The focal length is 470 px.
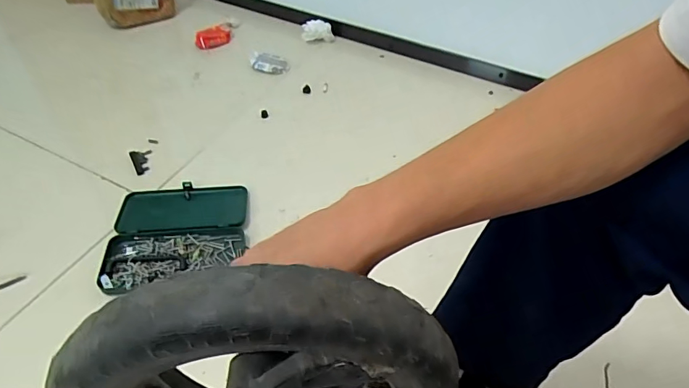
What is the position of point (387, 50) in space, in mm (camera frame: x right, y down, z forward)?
(122, -407, 1319)

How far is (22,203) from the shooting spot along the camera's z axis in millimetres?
946

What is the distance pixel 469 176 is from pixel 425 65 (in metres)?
1.050

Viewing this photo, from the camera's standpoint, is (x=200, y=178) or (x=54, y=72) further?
(x=54, y=72)

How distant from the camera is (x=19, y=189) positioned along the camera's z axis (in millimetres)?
963

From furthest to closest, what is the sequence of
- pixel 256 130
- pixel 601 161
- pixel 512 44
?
pixel 512 44, pixel 256 130, pixel 601 161

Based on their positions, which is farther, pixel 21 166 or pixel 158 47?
pixel 158 47

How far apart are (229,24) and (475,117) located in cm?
74.5

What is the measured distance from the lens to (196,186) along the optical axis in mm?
965

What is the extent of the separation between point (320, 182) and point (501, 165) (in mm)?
746

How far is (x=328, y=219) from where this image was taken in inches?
12.09

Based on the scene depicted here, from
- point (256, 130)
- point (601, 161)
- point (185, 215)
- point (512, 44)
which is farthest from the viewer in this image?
point (512, 44)

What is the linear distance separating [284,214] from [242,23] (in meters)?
0.700

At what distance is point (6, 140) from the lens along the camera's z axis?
104.1cm

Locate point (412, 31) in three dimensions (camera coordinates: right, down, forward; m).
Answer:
(0.174, -0.420, 1.200)

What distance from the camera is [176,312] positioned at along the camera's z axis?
0.229 meters

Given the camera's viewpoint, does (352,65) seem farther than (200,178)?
Yes

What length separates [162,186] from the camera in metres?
0.968

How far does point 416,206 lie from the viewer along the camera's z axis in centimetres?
28.7

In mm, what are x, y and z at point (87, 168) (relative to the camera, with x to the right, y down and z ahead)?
(-549, -53, 994)

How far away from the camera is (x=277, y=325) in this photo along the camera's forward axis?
232mm

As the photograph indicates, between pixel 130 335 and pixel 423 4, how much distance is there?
104.9cm

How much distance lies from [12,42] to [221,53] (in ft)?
1.987
